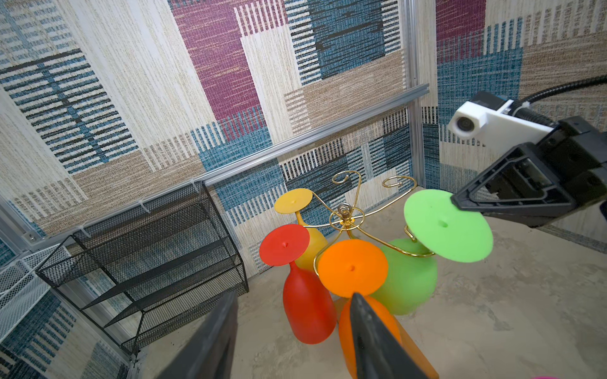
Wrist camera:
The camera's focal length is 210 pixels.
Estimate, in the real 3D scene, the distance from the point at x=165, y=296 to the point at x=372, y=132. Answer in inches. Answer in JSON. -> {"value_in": 33.3}
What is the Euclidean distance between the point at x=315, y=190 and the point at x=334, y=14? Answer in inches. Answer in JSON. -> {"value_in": 20.3}
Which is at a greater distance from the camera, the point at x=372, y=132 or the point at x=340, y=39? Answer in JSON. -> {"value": "point at x=372, y=132"}
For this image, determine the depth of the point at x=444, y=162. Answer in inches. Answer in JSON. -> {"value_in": 31.9}
